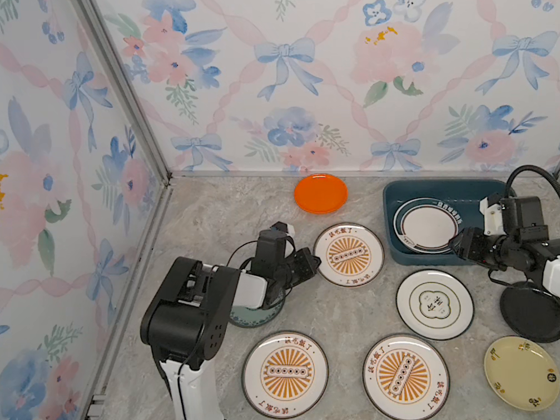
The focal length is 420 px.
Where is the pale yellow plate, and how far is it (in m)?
(521, 373), 0.862 m
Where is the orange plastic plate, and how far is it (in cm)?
(316, 193), 118.3 cm
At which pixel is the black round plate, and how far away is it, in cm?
(532, 312), 94.3 cm
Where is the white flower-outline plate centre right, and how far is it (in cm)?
(432, 304), 96.3 cm
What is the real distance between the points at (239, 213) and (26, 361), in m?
0.561
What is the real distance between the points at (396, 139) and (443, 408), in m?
0.700
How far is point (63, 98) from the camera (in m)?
0.822
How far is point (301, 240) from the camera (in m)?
1.084
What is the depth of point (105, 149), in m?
0.982
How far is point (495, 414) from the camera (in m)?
0.820
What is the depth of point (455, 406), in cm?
82.8
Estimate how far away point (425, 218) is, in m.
1.111
